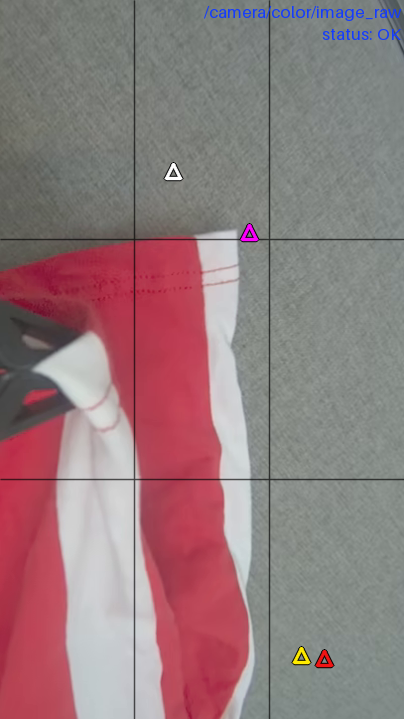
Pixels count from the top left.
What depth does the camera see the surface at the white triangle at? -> It's 16.5 cm away.
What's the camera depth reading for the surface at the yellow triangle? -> Somewhere near 29.0 cm.
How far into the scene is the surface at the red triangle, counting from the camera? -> 29.9 cm, roughly.
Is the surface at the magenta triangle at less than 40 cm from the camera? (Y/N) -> Y
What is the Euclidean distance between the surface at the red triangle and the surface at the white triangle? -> About 29.0 cm apart.
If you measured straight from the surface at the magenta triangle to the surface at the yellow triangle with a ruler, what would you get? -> Just about 24.6 cm.
